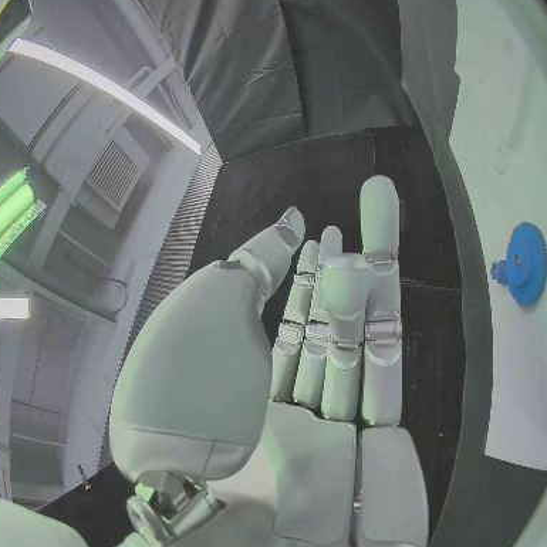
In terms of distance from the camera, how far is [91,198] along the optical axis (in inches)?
44.56

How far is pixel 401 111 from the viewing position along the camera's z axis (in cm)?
81.1

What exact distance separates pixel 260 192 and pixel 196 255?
464 mm

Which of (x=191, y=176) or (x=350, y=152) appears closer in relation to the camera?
(x=350, y=152)

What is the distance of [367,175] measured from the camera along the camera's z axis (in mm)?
831

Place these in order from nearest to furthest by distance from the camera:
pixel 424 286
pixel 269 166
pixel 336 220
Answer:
pixel 424 286 < pixel 336 220 < pixel 269 166

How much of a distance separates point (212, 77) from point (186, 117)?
1595 millimetres

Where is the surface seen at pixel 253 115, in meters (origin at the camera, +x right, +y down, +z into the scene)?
(-0.105, -0.777, 1.037)

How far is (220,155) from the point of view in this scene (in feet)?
4.202

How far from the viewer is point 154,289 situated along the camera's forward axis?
3.658 feet

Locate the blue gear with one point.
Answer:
(524, 262)

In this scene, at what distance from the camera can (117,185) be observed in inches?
51.88

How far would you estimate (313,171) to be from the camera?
3.170ft

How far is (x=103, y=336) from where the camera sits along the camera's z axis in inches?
44.26

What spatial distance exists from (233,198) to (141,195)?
124.6cm

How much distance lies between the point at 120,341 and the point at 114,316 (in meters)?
0.199

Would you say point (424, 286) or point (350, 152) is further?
point (350, 152)

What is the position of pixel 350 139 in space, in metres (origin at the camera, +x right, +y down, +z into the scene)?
(0.443, -0.606, 0.963)
